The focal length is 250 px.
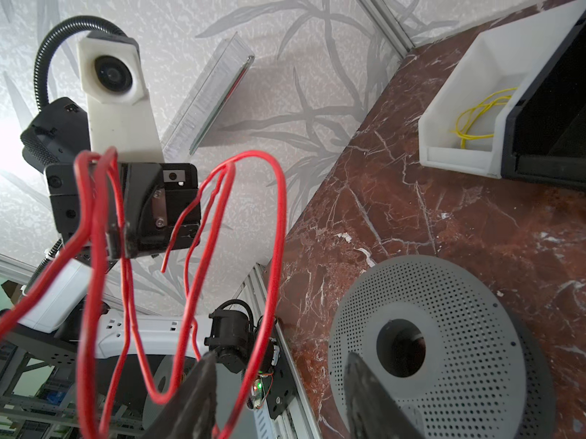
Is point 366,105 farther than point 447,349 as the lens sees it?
Yes

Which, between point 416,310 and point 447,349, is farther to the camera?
point 416,310

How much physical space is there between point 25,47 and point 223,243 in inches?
23.24

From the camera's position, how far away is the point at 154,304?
732mm

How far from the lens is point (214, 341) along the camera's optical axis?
0.418 m

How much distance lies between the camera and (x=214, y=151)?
0.659m

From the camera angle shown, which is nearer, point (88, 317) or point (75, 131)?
point (88, 317)

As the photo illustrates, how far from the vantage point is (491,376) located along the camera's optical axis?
0.675ft

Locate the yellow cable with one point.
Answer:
(460, 125)

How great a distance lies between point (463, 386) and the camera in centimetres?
21.5

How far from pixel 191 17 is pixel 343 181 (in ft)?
1.647

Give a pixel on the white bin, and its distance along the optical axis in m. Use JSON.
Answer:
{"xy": [467, 159], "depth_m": 0.348}

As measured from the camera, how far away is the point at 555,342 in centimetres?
23.8

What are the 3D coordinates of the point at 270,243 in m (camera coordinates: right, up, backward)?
(-0.076, -0.072, -0.795)

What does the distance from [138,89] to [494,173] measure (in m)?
0.383

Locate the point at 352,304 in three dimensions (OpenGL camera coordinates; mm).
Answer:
(79, -108, -341)

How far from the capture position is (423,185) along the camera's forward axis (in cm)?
43.6

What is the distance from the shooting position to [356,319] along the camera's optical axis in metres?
0.327

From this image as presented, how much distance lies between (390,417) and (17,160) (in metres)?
0.819
